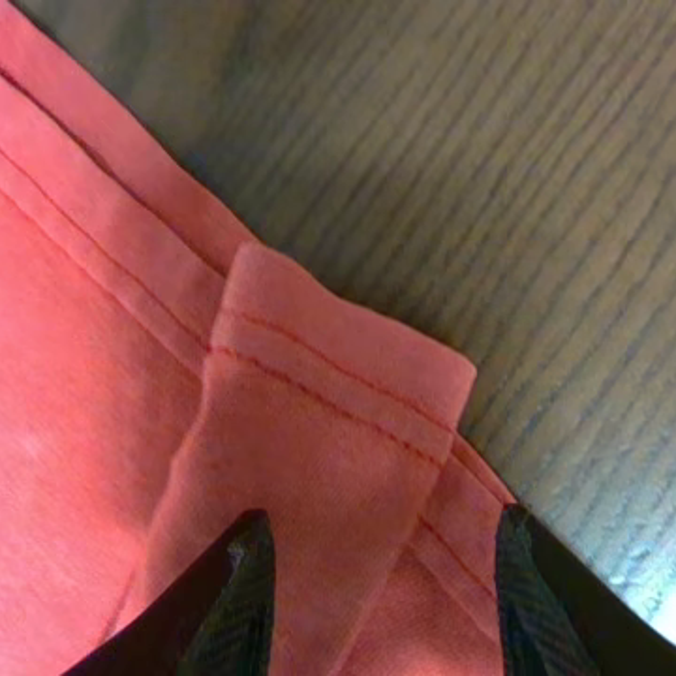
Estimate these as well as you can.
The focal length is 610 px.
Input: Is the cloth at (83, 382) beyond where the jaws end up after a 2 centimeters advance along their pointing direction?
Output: Yes
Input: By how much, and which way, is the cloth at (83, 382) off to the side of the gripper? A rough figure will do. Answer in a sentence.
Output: Seen from the wrist camera, the cloth at (83, 382) is offset from the fingertips by 0.06 meters to the left.
